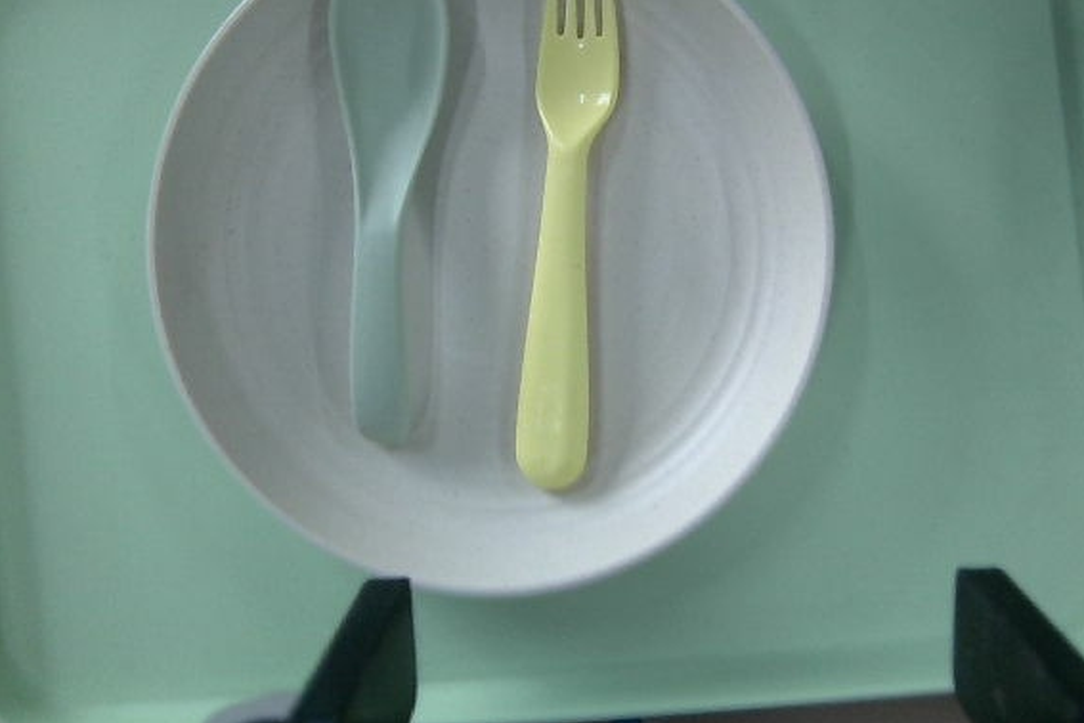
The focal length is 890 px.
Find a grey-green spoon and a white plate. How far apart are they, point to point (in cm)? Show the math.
Grey-green spoon: pixel (389, 33), depth ≈ 27.2 cm
White plate: pixel (712, 238), depth ≈ 27.2 cm
Offset in the image plane ≈ 11.7 cm
Depth offset = 27.2 − 27.2 = 0.0 cm
Total distance = √(offset in the image plane² + depth offset²) = √(11.7² + 0.0²) = 11.7 cm
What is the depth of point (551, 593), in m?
0.279
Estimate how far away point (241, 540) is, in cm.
28.3
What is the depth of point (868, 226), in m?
0.274
